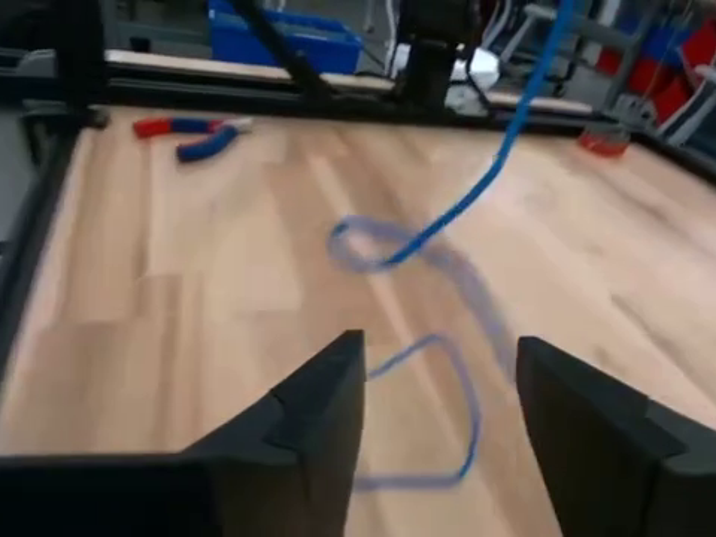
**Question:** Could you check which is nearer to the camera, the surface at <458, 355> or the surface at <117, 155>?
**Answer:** The surface at <458, 355>

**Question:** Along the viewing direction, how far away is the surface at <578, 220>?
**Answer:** 0.443 metres

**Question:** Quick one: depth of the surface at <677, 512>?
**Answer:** 0.052 metres

